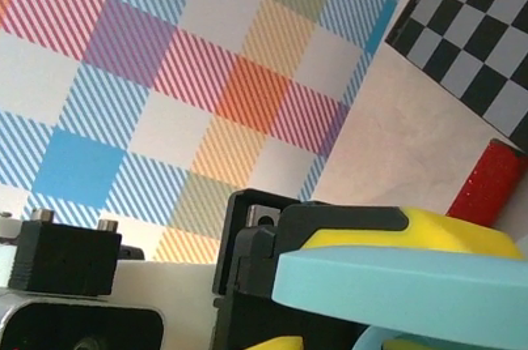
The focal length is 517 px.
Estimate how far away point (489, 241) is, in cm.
12.0
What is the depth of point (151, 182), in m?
0.699
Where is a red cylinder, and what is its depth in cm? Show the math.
Position in the image: (485, 184)
Endpoints: (469, 175), (509, 199)
Apparent size = √((509 − 469)² + (199 − 175)²) = 47 px
Physical size ≈ 3.9 cm
Distance from the camera = focal length × physical size / apparent size = 517 × 3.9 / 47 = 42.9 cm
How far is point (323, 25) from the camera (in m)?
0.744
